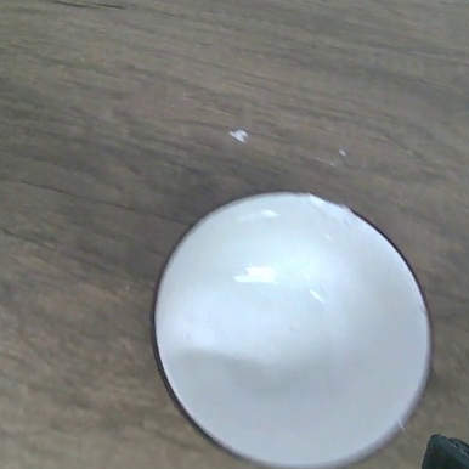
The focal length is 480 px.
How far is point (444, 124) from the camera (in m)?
0.299
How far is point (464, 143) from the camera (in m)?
0.295
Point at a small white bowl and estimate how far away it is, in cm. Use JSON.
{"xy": [292, 318], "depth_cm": 24.0}
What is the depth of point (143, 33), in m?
0.309
